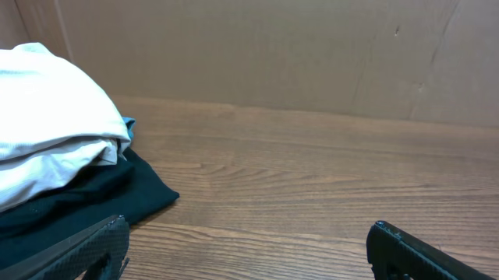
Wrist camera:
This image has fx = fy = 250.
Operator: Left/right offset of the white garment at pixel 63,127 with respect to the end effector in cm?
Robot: 17.9 cm left
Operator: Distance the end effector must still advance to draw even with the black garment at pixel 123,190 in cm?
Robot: 16.6 cm
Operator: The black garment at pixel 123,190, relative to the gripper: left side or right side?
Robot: Left
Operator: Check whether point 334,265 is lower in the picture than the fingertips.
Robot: Yes
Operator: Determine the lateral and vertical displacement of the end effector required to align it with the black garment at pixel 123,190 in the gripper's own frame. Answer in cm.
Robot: 14.7 cm left, 10.8 cm down
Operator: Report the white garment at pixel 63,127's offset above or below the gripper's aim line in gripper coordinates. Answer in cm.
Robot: 2.3 cm down
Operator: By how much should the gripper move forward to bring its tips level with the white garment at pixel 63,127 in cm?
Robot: 15.0 cm
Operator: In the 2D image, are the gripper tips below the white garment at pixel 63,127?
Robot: Yes
